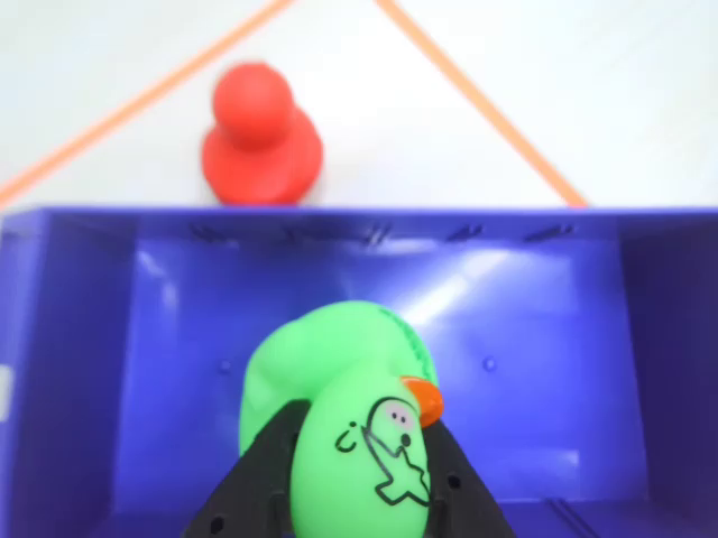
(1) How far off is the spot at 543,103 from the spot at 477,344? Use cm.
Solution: Approximately 16.8 centimetres.
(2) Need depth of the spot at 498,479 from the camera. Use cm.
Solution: Estimated at 18.6 centimetres.
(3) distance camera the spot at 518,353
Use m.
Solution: 0.203 metres, roughly.
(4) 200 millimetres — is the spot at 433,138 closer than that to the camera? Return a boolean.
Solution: false
